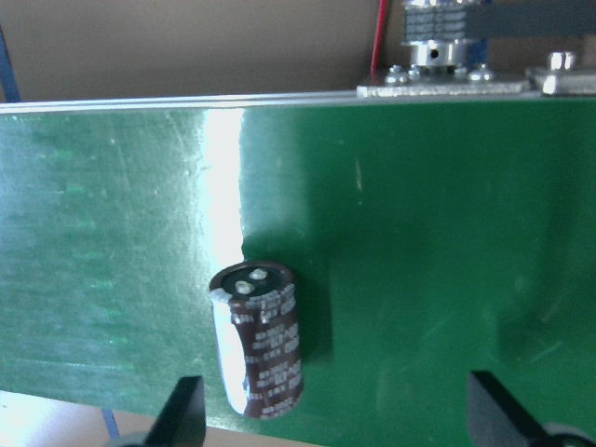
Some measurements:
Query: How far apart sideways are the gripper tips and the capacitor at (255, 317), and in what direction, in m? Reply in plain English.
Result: Best guess: 0.027 metres to the left.
